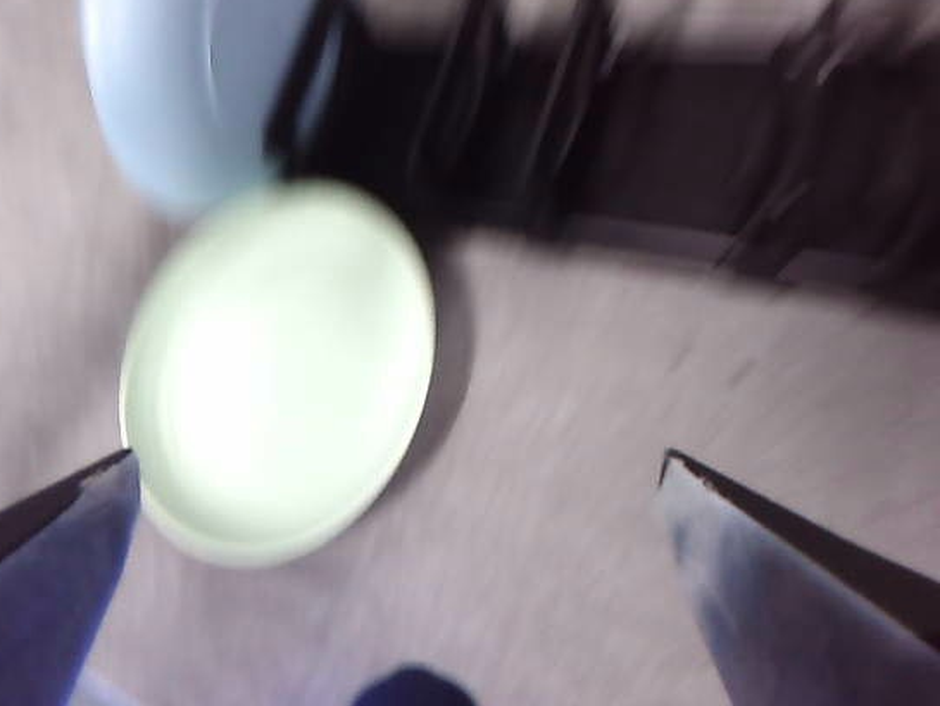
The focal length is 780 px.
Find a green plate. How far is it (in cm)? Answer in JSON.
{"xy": [278, 359], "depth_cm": 44.5}
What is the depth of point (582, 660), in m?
0.323
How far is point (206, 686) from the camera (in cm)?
40.4
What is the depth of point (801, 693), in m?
0.089
